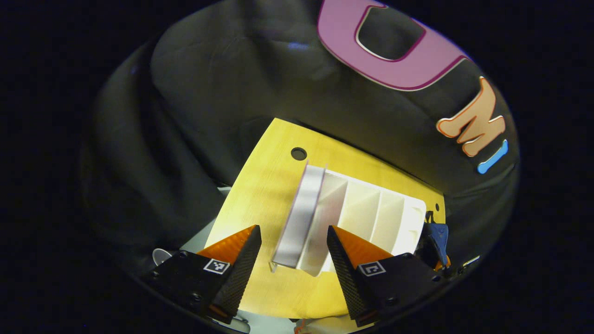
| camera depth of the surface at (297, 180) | 475 millimetres. |
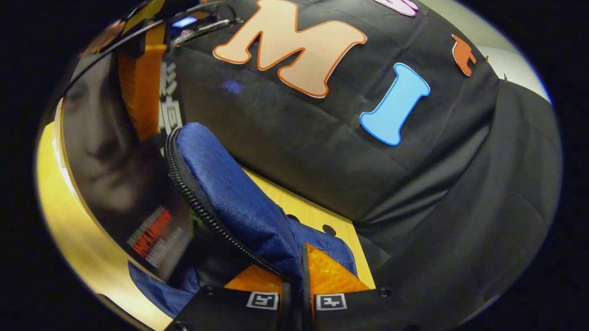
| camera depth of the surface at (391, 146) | 499 millimetres. |
